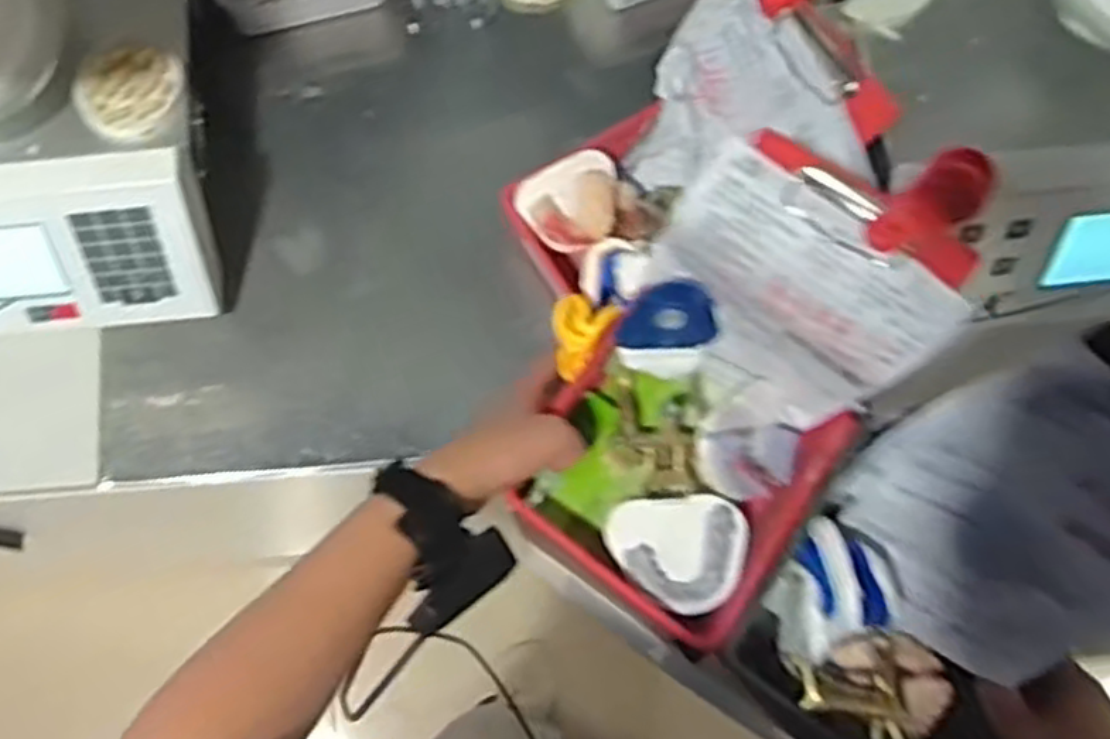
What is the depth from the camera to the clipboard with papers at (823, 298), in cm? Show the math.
Opposite edges: (653, 268), (977, 268)
Physical span parallel to the image plane ≈ 17.9 cm
Apparent span = 977 - 653 = 324 px
Focal length ≈ 940 px
Depth = focal length * physical span / apparent span = 940 * 17.9 / 324 = 51.9 cm
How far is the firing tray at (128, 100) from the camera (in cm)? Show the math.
Opposite edges: (71, 93), (185, 93)
Physical span parallel to the image plane ≈ 8.4 cm
Apparent span = 185 - 71 = 114 px
Depth = focal length * physical span / apparent span = 940 * 8.4 / 114 = 69.3 cm
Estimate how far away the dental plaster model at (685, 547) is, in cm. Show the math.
Opposite edges: (603, 540), (750, 540)
Physical span parallel to the image plane ≈ 8.9 cm
Apparent span = 750 - 603 = 147 px
Depth = focal length * physical span / apparent span = 940 * 8.9 / 147 = 56.9 cm
